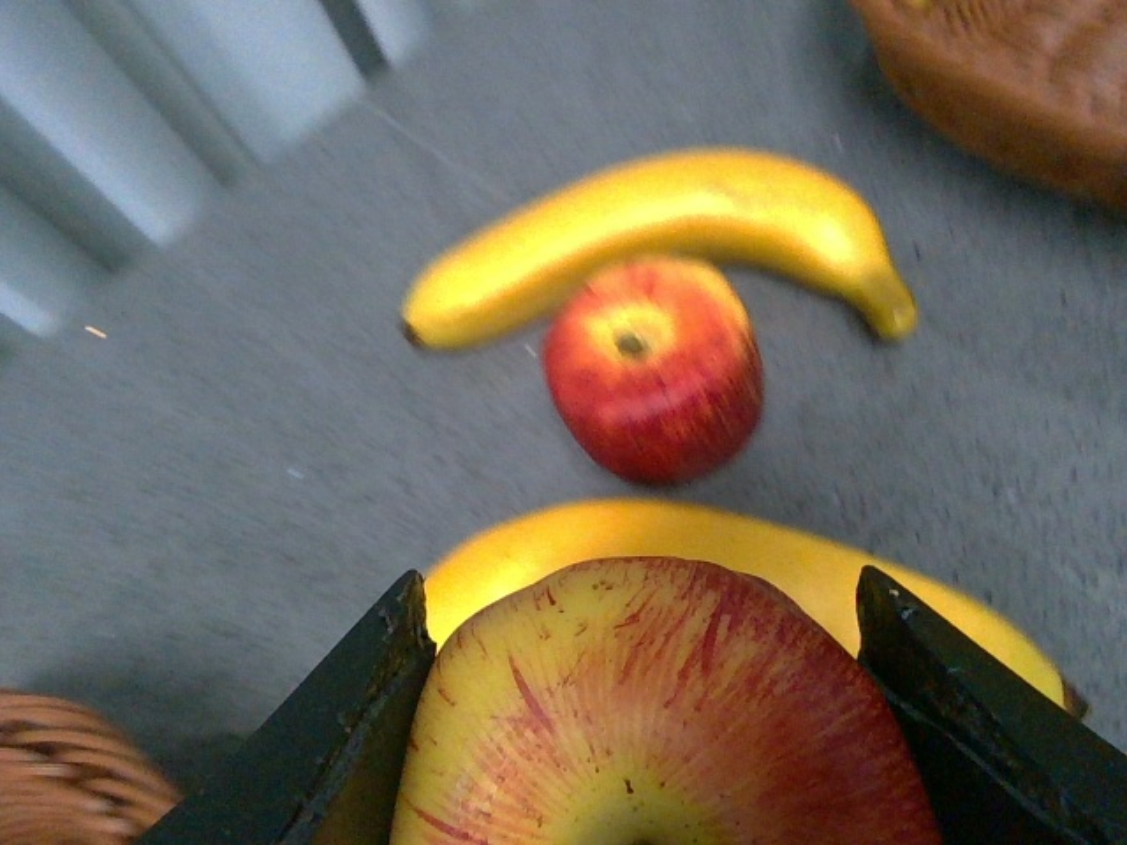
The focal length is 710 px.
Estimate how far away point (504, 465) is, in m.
0.268
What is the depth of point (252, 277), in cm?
36.1
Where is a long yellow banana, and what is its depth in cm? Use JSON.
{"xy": [722, 203], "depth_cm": 25.5}
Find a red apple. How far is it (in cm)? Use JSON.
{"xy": [652, 352], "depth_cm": 20.3}
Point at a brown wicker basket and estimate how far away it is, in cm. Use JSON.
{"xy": [76, 782], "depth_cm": 17.5}
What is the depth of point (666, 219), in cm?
26.1
